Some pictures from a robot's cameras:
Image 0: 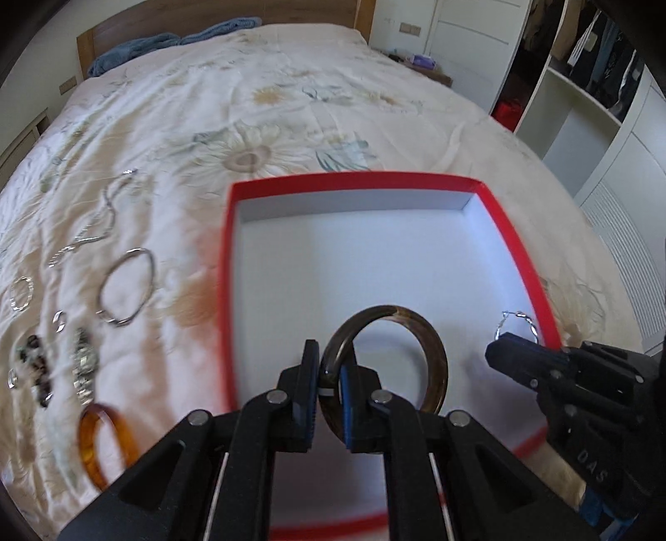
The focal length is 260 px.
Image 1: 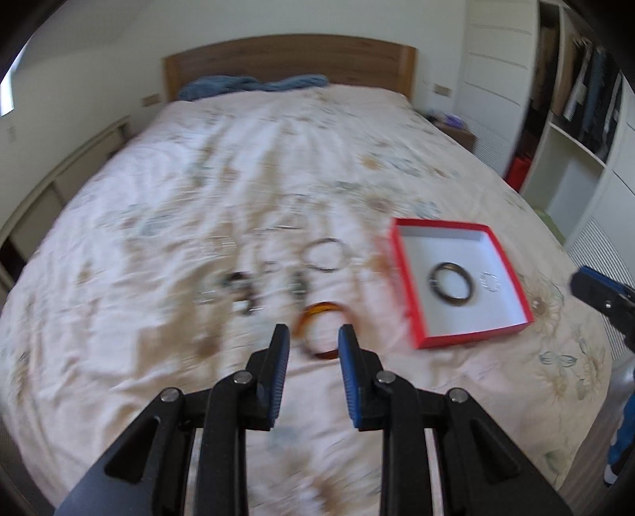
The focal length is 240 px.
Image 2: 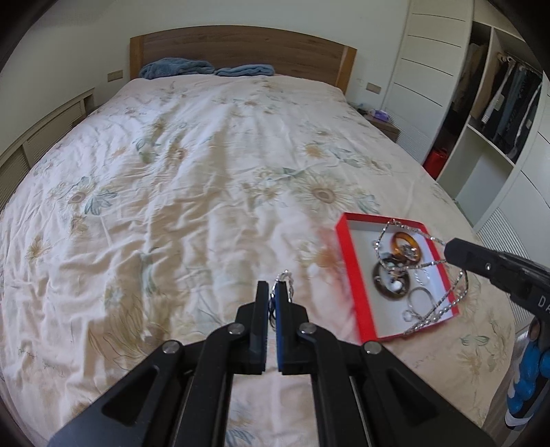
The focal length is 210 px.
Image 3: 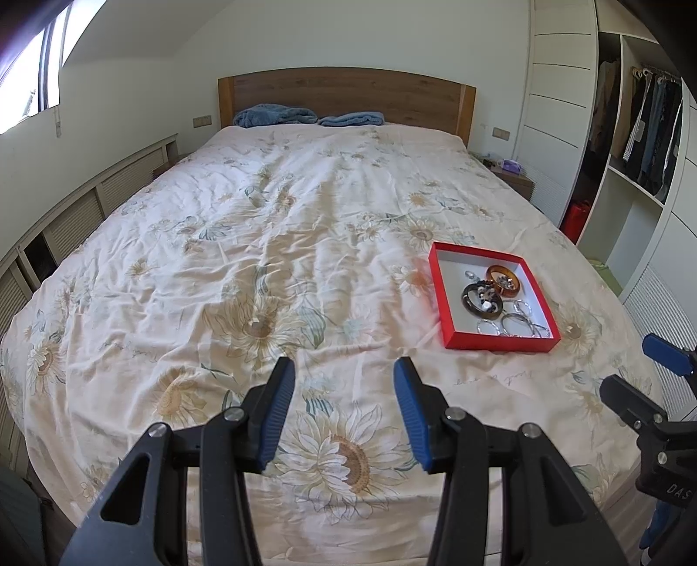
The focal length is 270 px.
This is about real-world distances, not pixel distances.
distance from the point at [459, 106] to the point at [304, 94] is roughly 111.5cm
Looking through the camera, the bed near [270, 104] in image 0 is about 30.3cm away.
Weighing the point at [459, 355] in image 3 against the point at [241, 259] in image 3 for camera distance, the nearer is the point at [459, 355] in image 3.
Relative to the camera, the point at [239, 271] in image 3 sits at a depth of 41.4cm.
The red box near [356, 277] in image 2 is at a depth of 26.6cm.
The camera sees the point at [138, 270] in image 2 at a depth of 24.0cm.
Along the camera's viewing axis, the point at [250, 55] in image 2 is 118.5cm out.
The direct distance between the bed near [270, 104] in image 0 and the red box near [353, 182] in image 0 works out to 25.2cm.
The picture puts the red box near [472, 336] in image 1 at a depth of 25.0cm.
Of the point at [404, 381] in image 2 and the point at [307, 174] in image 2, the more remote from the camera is the point at [307, 174] in image 2.
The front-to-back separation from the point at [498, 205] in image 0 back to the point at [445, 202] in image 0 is 2.9cm.
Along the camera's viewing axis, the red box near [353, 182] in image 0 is 17.2cm out.
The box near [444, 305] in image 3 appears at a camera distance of 36.2cm.
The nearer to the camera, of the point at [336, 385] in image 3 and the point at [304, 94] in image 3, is the point at [336, 385] in image 3.
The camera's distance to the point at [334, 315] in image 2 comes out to 25.8cm.
